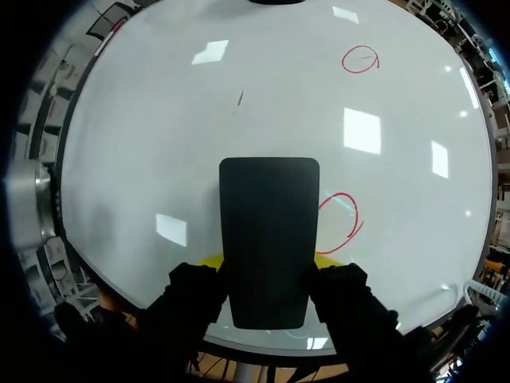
What would you say the width of the eraser at (x=269, y=215) is in cm?
Answer: 4.9
